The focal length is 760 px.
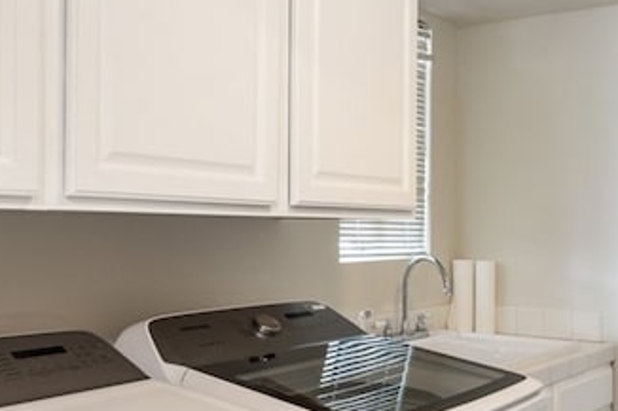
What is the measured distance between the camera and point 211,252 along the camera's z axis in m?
2.00

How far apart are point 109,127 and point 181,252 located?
651mm

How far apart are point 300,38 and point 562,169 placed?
1.55 m

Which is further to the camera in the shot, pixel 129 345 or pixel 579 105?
pixel 579 105

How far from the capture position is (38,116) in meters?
1.24

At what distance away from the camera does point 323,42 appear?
5.69ft

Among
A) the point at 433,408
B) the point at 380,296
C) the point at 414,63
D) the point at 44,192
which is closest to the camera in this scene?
the point at 44,192

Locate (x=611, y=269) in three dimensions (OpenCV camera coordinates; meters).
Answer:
(1.11, 0.24, 2.73)

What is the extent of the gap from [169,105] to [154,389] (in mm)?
534

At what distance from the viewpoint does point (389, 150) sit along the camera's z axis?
1.94 m

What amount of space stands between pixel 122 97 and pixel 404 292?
5.09ft

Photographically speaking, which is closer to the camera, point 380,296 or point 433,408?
point 433,408

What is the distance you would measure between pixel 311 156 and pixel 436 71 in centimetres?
146

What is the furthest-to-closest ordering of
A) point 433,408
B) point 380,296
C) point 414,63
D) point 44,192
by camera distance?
point 380,296
point 414,63
point 433,408
point 44,192

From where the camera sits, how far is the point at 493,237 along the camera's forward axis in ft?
9.96

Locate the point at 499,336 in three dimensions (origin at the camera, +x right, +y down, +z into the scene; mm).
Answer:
(728, 500, 2858)

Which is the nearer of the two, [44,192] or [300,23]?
[44,192]

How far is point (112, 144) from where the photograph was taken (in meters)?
1.32

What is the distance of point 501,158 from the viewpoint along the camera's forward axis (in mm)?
3021

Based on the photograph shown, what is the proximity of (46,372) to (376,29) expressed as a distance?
3.56 feet

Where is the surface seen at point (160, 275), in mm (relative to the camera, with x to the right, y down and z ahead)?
(-356, 170, 1870)

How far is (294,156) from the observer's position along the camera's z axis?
1678mm

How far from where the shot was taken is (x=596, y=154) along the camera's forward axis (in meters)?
2.77
